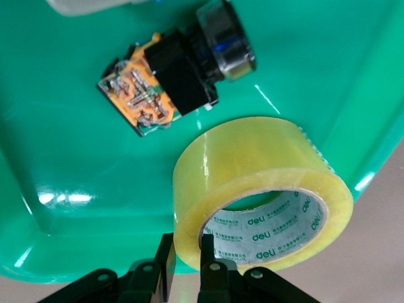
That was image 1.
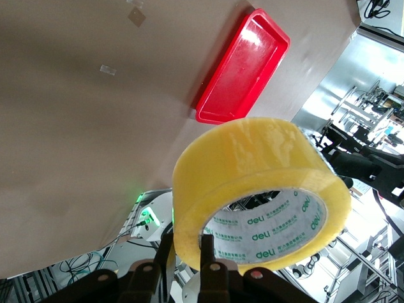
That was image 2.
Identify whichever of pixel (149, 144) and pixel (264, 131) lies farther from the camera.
Pixel (149, 144)
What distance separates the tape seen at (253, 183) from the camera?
12.1 centimetres
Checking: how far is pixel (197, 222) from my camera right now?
13.5 centimetres
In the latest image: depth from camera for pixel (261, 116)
107.2 centimetres
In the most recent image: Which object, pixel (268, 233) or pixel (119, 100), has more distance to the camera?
Pixel (119, 100)
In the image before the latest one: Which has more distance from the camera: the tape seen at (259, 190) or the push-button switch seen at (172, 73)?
The tape
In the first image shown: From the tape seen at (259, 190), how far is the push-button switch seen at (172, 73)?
7.0 centimetres
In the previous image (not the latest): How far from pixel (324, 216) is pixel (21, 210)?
20.5 centimetres
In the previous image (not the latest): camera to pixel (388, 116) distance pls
14.5 centimetres
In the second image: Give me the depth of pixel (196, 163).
14.3 centimetres
